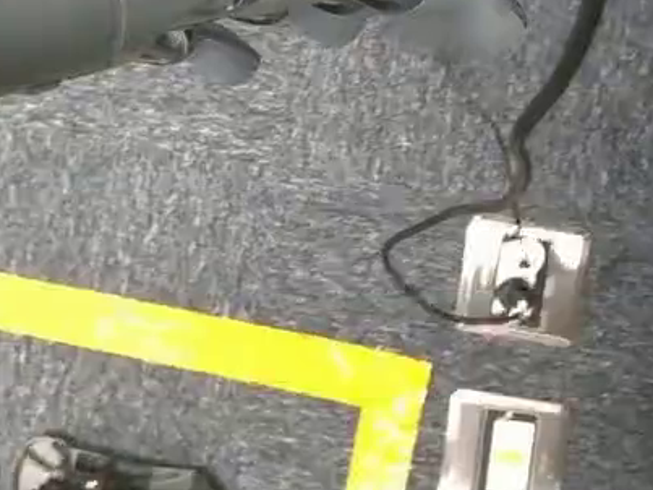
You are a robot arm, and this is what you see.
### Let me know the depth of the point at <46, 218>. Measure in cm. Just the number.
61.5

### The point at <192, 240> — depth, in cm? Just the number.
59.4

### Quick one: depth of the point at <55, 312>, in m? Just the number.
0.617

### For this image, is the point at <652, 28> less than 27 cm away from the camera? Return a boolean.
false

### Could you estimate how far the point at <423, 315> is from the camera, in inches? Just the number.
22.2

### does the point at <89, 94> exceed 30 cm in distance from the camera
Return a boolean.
true

